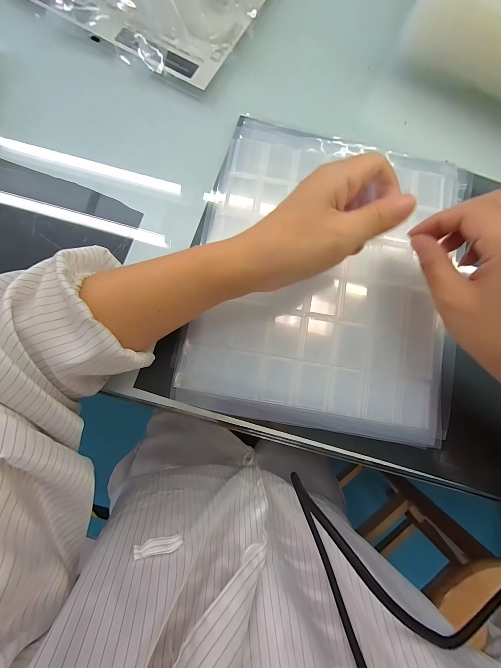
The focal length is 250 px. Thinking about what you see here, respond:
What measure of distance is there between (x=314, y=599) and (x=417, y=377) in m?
0.194

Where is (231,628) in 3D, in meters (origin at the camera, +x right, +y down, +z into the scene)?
(-0.010, 0.166, 0.142)

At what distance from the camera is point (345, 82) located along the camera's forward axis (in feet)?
1.103

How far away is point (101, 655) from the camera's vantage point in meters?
0.117

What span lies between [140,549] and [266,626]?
9.4cm

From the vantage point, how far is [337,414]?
0.222m

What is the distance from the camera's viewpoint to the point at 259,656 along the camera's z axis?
0.145 m

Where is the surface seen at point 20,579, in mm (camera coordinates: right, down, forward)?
(-115, 123, 126)

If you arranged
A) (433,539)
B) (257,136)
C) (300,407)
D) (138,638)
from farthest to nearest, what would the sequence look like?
(433,539)
(257,136)
(300,407)
(138,638)

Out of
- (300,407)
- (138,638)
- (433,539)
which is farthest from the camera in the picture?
(433,539)

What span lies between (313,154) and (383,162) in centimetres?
11.2

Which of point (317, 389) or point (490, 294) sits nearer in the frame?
point (490, 294)

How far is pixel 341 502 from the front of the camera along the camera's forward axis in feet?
1.485

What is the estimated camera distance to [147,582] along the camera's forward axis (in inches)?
5.98

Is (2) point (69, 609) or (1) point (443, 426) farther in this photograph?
(1) point (443, 426)

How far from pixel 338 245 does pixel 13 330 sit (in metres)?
0.201

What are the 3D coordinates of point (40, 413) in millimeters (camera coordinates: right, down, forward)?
(-140, 53, 167)

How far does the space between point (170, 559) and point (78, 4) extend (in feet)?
1.795

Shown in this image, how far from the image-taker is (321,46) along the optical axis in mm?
313

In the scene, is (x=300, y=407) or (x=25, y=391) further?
(x=300, y=407)

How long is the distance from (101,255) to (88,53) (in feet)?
0.869

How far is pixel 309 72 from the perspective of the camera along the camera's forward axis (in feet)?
1.068

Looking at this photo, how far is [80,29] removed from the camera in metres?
0.277
